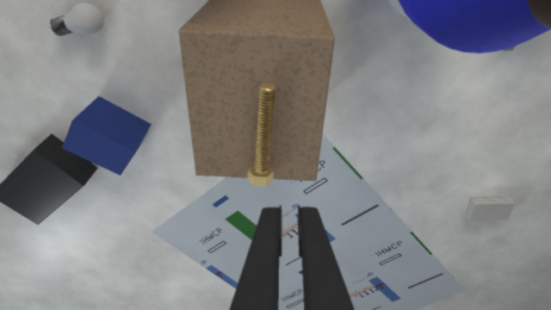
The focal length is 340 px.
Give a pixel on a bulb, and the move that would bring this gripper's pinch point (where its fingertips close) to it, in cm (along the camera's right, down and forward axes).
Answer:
(78, 21), offset (-13.4, -11.1, 9.0)

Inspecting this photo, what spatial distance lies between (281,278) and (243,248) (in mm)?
65

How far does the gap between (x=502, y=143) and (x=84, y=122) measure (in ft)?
1.086

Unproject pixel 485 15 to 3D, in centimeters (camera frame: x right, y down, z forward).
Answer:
(6.3, -4.2, 10.3)

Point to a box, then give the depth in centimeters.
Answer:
[234,76], 16.7 centimeters

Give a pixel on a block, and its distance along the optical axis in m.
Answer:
[106,135], 0.252 m

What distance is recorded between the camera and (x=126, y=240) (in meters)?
0.373

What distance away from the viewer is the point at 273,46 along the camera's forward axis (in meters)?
0.158

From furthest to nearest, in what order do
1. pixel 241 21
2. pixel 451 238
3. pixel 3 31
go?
pixel 451 238 > pixel 3 31 > pixel 241 21

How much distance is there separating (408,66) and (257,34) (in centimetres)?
14.6

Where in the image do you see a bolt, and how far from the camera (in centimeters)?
[263,138], 17.5 centimeters

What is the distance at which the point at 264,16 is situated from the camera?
18.4cm

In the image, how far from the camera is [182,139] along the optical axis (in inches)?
11.74

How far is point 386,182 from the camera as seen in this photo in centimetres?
31.7

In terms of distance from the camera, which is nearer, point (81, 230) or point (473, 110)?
point (473, 110)

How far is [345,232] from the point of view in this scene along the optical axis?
1.165 feet

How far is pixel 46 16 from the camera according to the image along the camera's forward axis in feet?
0.800

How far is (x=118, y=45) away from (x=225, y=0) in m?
0.094

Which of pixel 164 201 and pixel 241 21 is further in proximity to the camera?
pixel 164 201

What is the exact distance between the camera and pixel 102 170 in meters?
0.320

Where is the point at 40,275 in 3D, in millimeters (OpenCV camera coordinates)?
(-283, 144, 413)
